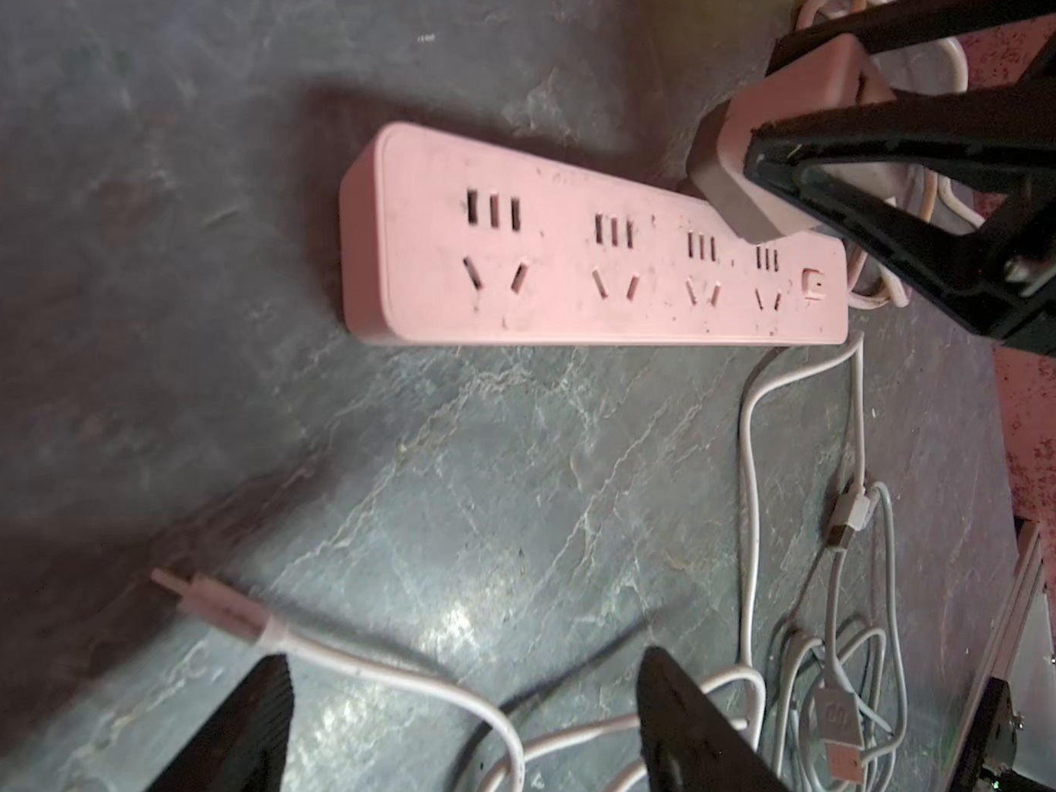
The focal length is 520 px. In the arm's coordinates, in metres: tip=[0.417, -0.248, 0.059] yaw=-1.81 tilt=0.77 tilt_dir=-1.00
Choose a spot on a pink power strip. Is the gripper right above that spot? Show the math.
Pink power strip: at (496, 245)
Going straight down, the gripper lands at: (368, 603)
Error right in the picture ≈ 0.019 m
Error up in the picture ≈ 0.083 m
Picture right, in the arm's axes = (cos(yaw), sin(yaw)) = (cos(-1.81), sin(-1.81)) = (-0.237, -0.972)
Picture up, in the arm's axes = (-sin(yaw), cos(yaw)) = (0.972, -0.237)
Move = error right · picture right + error up · picture up = 0.019 · (-0.237, -0.972) + 0.083 · (0.972, -0.237) = (0.076, -0.038) m
Goal = tip + move = (0.417, -0.248) + (0.076, -0.038) = (0.493, -0.286) m
Distance to move = √(0.076² + (-0.038)²) = 0.085 m
Lined up (within 0.02 m)? 0.085 ≥ 0.02, so no
